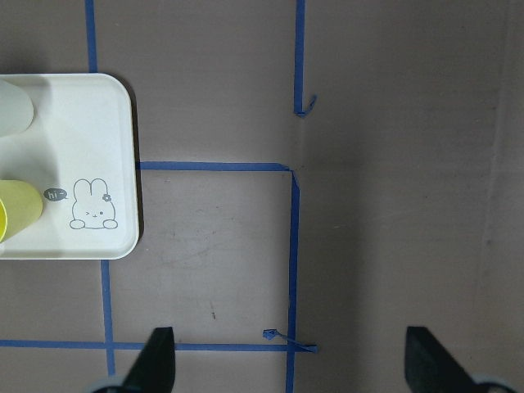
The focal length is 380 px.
Tell me whether the paper cup @ (20, 200) is left or right of the end effector.
a: left
b: right
Answer: a
In the gripper's frame of reference, is the paper cup @ (20, 200) up or down from the jaws' axis, and how much?
a: 0.026 meters up
b: 0.026 meters down
Answer: a
0.1 meters forward along the gripper axis — would that still leave it short of the paper cup @ (20, 200)?
a: No
b: Yes
Answer: b
